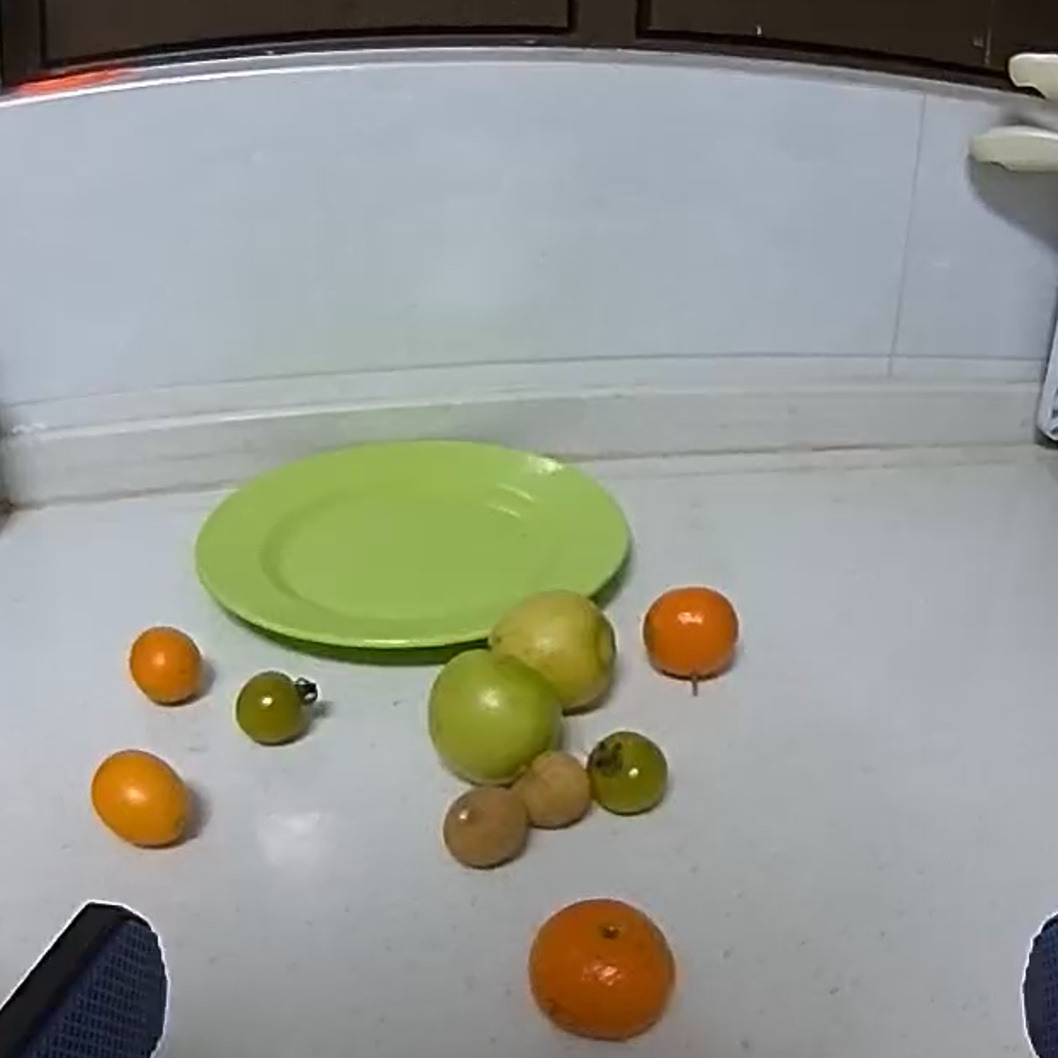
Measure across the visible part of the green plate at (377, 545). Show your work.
Actual span ≈ 21.9 cm
Opposite edges: (197, 546), (629, 546)
Apparent span = 629 − 197 = 432 px
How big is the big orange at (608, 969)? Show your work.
Actual span ≈ 4.2 cm
Opposite edges: (529, 969), (675, 969)
Apparent span = 675 − 529 = 146 px
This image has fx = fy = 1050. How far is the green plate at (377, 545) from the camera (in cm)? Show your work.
Distance from the camera = focal length × actual span ÷ apparent span = 1050 × 21.9 ÷ 432 = 53.2 cm
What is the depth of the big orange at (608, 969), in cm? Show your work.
Distance from the camera = focal length × actual span ÷ apparent span = 1050 × 4.2 ÷ 146 = 30.2 cm
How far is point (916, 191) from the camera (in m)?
0.63
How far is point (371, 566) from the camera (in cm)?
52.2
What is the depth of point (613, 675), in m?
0.46
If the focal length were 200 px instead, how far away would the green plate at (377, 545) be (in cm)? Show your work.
Distance from the camera = focal length × actual span ÷ apparent span = 200 × 21.9 ÷ 432 = 10.1 cm
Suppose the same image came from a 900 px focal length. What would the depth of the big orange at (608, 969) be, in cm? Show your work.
Distance from the camera = focal length × actual span ÷ apparent span = 900 × 4.2 ÷ 146 = 25.9 cm
